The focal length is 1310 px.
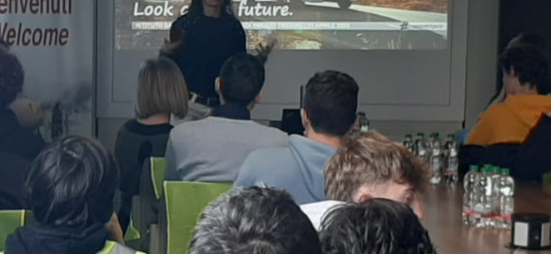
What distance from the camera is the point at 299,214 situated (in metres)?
2.13

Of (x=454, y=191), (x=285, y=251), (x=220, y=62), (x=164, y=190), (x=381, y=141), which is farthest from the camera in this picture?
(x=220, y=62)

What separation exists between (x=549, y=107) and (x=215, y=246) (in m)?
4.29

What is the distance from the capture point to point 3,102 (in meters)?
5.10

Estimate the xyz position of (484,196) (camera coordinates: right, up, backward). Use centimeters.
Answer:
(71, -24, -442)

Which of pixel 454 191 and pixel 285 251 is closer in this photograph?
pixel 285 251

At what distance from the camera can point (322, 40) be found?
9478mm

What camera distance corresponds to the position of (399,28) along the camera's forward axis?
9496 millimetres

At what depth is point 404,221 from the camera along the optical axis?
2.63 metres

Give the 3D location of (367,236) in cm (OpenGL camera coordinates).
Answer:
(18, -21, -257)

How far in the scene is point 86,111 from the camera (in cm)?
902

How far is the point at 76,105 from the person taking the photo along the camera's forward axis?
8.97 metres

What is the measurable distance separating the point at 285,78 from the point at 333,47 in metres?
0.41

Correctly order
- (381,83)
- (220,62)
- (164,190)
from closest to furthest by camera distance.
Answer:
(164,190) < (220,62) < (381,83)

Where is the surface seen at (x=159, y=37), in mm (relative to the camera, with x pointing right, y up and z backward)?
(-829, 635, -9331)

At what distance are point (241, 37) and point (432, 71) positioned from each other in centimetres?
229

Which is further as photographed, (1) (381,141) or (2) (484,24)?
(2) (484,24)

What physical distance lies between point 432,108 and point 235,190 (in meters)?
7.43

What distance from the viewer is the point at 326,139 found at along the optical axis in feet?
15.1

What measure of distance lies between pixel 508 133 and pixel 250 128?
157 cm

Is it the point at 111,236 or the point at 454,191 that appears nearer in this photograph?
the point at 111,236

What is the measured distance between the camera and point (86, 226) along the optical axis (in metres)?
3.05

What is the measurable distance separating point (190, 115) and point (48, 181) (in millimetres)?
4356
